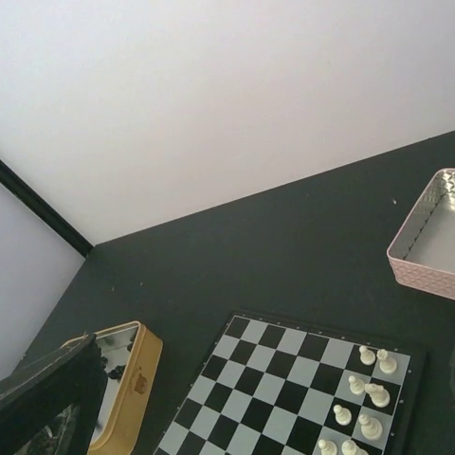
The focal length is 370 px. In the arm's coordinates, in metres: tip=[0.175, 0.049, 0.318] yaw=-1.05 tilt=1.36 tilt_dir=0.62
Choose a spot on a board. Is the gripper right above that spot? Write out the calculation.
Board: at (270, 389)
Where the gripper would land: below the picture
Offset right in the picture ≈ -0.147 m
Offset up in the picture ≈ 0.163 m
Picture right, in the arm's axes = (cos(yaw), sin(yaw)) = (cos(-1.05), sin(-1.05)) = (0.498, -0.867)
Picture up, in the arm's axes = (-sin(yaw), cos(yaw)) = (0.867, 0.498)
Move = offset right * picture right + offset up * picture up = -0.147 * (0.498, -0.867) + 0.163 * (0.867, 0.498) = (0.068, 0.209) m
Target = tip + move = (0.175, 0.049) + (0.068, 0.209) = (0.243, 0.258) m
Length of the move = sqrt(0.068^2 + 0.209^2) = 0.220 m
Lined up (within 0.02 m)? 0.220 >= 0.02, so no
